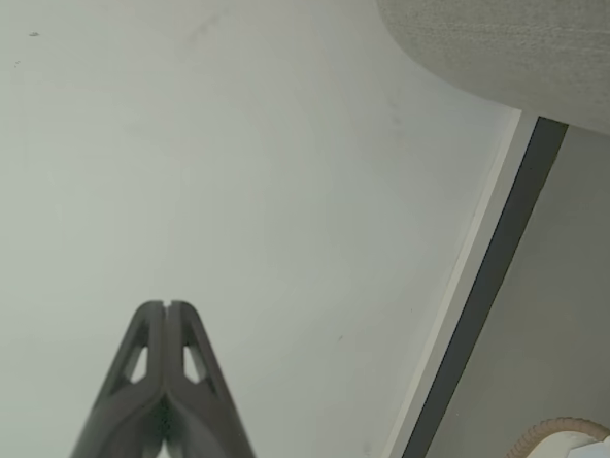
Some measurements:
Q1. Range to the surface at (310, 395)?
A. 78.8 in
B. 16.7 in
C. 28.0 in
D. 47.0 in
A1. C.

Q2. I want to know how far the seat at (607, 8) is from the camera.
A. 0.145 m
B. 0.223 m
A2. B.

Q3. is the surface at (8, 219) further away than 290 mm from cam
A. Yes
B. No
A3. A.

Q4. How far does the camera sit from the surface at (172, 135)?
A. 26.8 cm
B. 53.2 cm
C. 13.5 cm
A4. B.

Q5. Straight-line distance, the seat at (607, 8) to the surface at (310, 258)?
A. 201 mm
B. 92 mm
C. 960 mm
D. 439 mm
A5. D.

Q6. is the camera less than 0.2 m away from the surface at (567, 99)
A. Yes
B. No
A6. B.

